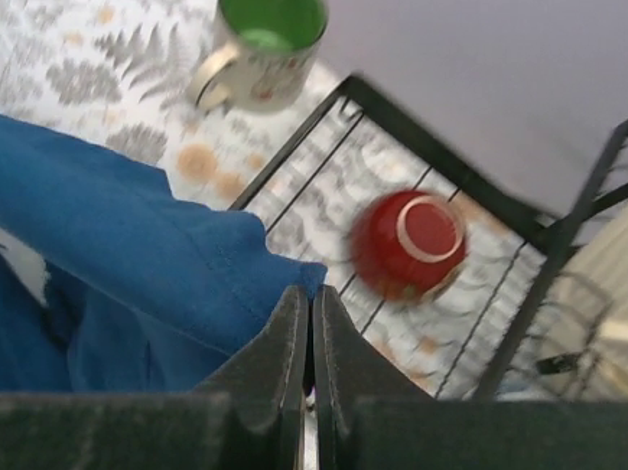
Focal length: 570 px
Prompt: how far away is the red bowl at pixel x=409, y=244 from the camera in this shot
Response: 49.5 centimetres

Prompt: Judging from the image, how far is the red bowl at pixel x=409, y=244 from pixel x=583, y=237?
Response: 16.0 centimetres

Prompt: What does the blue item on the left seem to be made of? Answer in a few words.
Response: Soft woven fabric

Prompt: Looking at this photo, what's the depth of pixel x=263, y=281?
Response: 16.4 centimetres

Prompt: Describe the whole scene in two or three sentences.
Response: A dark gripper at the bottom of the view has hold of a blue cloth that spreads out to the left. Beyond it is a dark wire rack with an upside-down red bowl on it, and a light-coloured mug with a green inside stands near the top. The surface underneath has a pattern of leaves and brownish spots.

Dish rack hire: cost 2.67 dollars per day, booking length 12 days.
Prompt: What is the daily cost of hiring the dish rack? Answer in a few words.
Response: 2.67 dollars per day

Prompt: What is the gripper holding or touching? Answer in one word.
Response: Cloth

